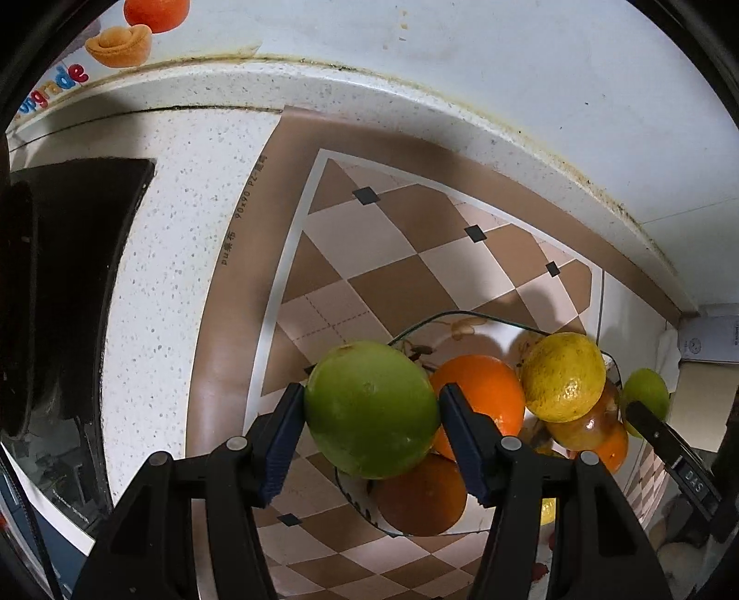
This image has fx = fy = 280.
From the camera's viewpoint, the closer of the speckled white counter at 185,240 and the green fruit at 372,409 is the green fruit.
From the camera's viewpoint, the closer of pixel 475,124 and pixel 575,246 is pixel 475,124.
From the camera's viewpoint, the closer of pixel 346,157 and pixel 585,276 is pixel 346,157.
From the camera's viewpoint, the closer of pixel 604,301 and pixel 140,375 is pixel 140,375.
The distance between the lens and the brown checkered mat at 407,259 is 7.0 in.
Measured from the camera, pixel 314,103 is 6.2 in away.
